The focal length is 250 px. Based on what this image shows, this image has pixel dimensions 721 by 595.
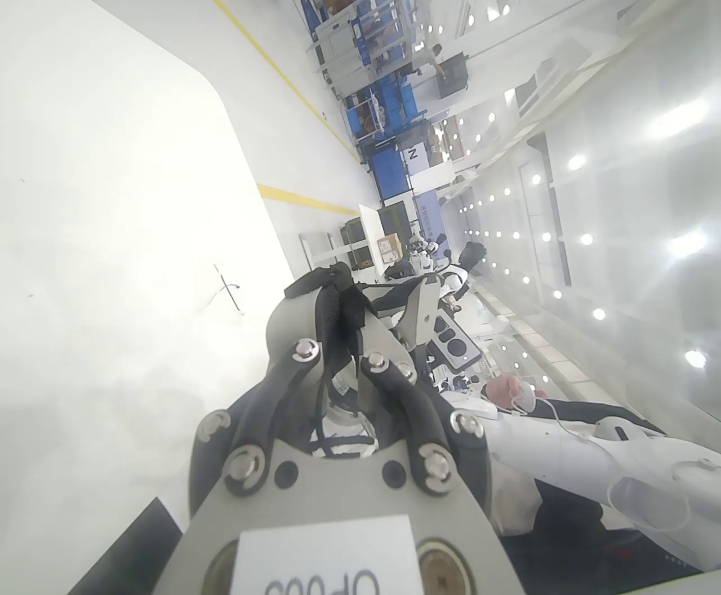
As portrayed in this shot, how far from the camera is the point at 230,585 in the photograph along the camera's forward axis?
0.047 metres

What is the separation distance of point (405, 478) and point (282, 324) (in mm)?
80

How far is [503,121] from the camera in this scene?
550.6cm

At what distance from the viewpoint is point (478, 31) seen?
14.471 ft

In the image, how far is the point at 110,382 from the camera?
0.258 metres

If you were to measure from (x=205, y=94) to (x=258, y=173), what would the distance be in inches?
64.43

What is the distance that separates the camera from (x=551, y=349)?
557.9 centimetres

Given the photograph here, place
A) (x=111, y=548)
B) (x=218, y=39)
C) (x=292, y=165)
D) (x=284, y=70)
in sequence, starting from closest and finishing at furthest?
(x=111, y=548)
(x=218, y=39)
(x=292, y=165)
(x=284, y=70)

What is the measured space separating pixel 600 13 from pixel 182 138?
255.53 inches

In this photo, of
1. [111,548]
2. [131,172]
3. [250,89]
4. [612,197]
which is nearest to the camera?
[111,548]

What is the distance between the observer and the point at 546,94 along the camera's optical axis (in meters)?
4.419

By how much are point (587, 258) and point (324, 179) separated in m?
4.960

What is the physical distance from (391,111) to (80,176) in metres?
6.429

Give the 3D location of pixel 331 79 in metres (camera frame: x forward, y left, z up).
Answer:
(4.924, 0.299, 4.227)

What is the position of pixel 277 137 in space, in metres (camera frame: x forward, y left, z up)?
(2.446, 0.669, 1.542)

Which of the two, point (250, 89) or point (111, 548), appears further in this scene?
point (250, 89)

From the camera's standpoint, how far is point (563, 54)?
4.083 metres

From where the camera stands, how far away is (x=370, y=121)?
5573 millimetres

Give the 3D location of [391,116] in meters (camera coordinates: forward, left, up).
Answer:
(5.384, -0.952, 3.827)

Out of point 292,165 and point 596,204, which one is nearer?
point 292,165

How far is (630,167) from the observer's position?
3.696 metres

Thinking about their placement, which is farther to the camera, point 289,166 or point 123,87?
point 289,166

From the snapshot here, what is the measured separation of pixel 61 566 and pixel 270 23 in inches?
174.82
